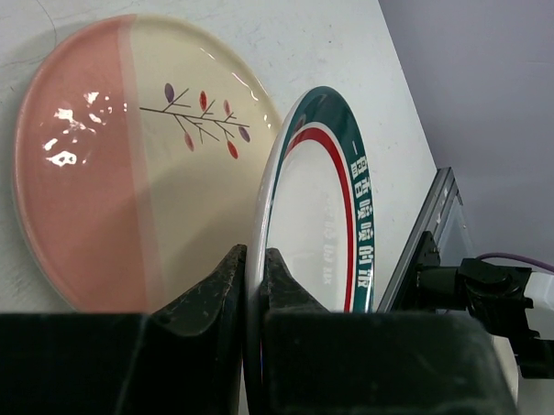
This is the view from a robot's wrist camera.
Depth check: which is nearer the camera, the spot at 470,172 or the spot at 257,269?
the spot at 257,269
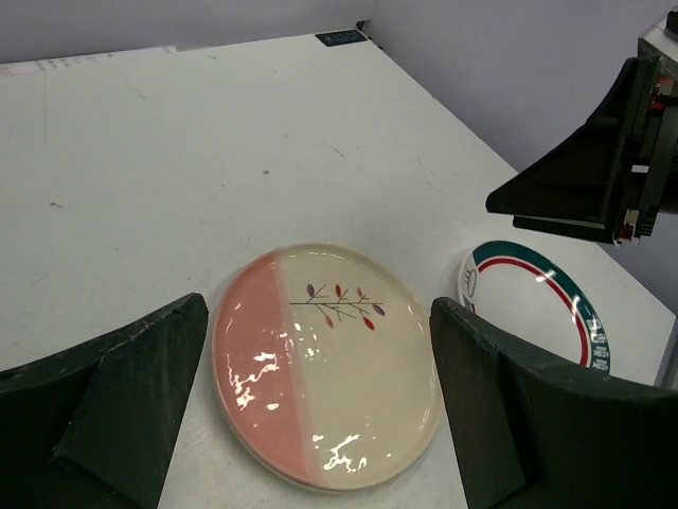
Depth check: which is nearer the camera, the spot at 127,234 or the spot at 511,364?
the spot at 511,364
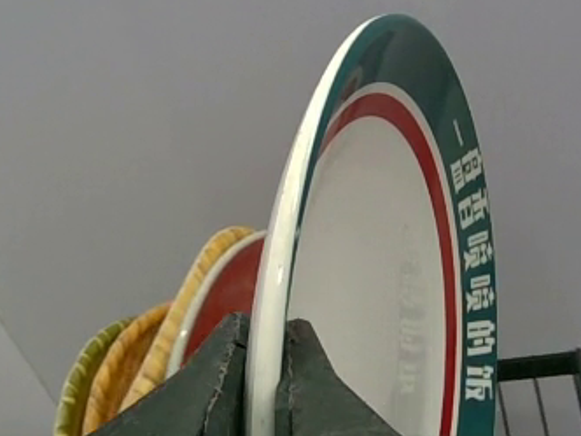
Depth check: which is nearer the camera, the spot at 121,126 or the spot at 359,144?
the spot at 359,144
